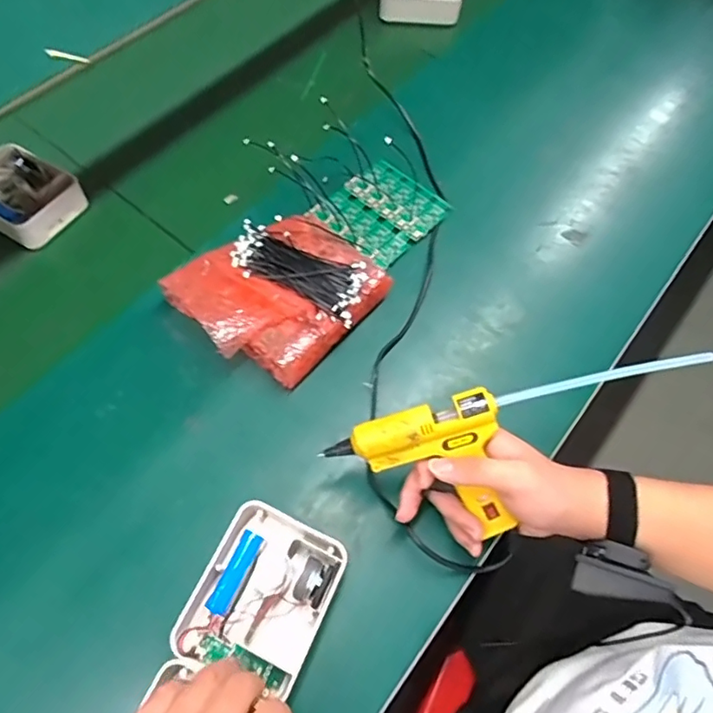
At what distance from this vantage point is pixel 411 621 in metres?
0.453

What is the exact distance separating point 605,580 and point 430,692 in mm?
348

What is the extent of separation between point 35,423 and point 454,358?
455mm

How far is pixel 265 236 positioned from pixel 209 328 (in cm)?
12.8

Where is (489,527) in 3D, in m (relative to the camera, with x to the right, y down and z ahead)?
(0.111, 0.143, 0.461)

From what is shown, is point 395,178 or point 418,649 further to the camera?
point 395,178

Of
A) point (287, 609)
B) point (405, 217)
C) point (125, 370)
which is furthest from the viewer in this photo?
point (405, 217)

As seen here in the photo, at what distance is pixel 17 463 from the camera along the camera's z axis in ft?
1.795

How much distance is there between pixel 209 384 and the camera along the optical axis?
545 millimetres

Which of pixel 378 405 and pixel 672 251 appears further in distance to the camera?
pixel 672 251

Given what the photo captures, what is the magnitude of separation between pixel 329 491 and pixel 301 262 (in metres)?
0.234

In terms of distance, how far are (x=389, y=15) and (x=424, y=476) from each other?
76.6 centimetres

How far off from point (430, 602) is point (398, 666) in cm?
5.5

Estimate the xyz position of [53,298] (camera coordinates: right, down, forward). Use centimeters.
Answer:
(-34.9, -6.7, 60.3)

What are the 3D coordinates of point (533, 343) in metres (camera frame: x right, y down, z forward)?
(0.207, -0.016, 0.650)

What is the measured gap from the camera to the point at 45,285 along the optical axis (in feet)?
1.985

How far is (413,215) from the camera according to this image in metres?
0.659

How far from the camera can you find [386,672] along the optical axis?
0.433 metres

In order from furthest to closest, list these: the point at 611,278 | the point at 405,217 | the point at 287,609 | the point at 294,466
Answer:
the point at 611,278
the point at 405,217
the point at 294,466
the point at 287,609

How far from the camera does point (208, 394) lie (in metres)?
0.543

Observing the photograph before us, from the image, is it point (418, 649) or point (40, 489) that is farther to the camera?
point (40, 489)

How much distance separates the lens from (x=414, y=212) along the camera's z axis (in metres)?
0.663

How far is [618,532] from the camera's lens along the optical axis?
1.463ft
